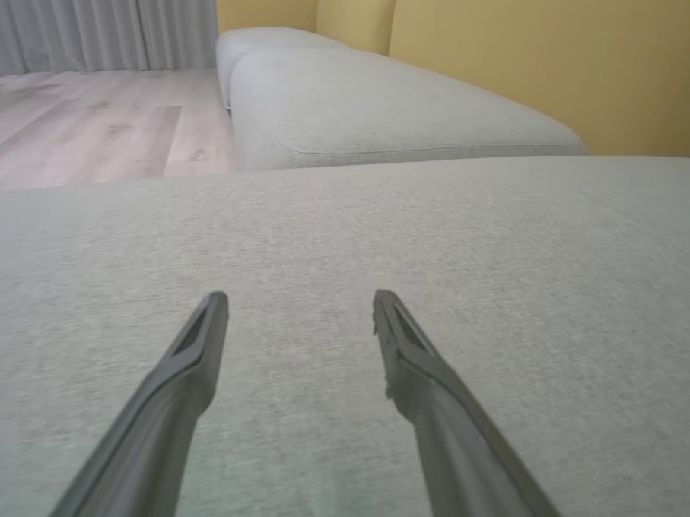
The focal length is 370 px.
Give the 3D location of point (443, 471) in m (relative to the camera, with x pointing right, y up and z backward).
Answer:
(0.019, -0.041, -0.072)

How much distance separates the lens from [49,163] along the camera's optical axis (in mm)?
1225

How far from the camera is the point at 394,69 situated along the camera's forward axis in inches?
38.26

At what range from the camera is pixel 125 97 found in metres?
2.07

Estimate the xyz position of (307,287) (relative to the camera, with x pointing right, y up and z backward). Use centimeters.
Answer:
(-1.9, -1.5, -18.9)

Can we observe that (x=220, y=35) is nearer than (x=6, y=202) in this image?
No

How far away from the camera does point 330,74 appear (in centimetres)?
85.0

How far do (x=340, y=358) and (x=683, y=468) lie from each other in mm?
125

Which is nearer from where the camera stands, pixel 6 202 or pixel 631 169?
pixel 6 202

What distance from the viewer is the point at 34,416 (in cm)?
11.9

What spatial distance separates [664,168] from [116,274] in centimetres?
52.9

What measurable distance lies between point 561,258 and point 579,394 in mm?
101

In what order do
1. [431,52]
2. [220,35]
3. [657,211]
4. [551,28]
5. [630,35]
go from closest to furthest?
[657,211]
[630,35]
[551,28]
[431,52]
[220,35]

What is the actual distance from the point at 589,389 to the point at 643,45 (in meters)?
0.71

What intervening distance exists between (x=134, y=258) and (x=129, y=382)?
0.289 ft

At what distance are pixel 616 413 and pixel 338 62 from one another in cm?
103.6

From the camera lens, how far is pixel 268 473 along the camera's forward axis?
0.12 meters

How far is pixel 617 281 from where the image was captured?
0.22m

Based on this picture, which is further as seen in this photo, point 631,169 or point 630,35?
point 630,35

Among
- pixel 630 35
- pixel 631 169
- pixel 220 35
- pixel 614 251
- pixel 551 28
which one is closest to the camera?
pixel 614 251

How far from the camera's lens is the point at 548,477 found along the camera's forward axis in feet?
0.41

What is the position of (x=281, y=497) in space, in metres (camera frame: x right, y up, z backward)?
(-0.019, -0.074, -0.110)

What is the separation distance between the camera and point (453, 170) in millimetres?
358
